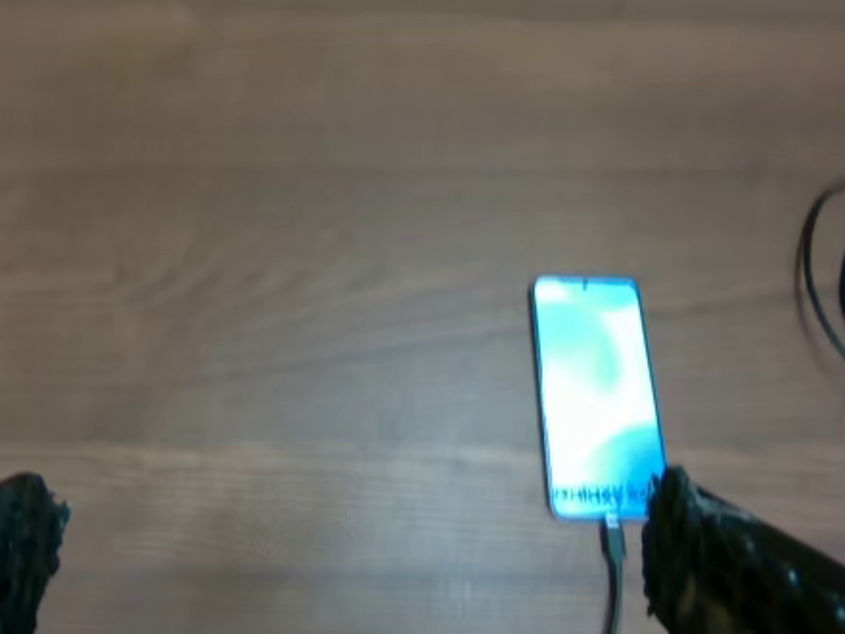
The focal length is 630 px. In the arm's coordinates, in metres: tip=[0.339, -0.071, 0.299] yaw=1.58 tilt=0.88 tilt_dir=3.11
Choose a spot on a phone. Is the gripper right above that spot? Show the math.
Phone: pixel (602, 441)
Where the gripper would land: (331, 552)
Error right in the picture ~ 0.170 m
Error up in the picture ~ 0.065 m
Picture right, in the arm's axes = (cos(yaw), sin(yaw)) = (cos(1.58), sin(1.58)) = (-0.009, 1.000)
Picture up, in the arm's axes = (-sin(yaw), cos(yaw)) = (-1.000, -0.009)
Move = error right * picture right + error up * picture up = 0.170 * (-0.009, 1.000) + 0.065 * (-1.000, -0.009) = (-0.067, 0.169) m
New position = tip + move = (0.339, -0.071) + (-0.067, 0.169) = (0.272, 0.098) m
Distance to move = sqrt((-0.067)**2 + 0.169**2) = 0.182 m
Lined up (within 0.02 m)? 0.182 >= 0.02, so no
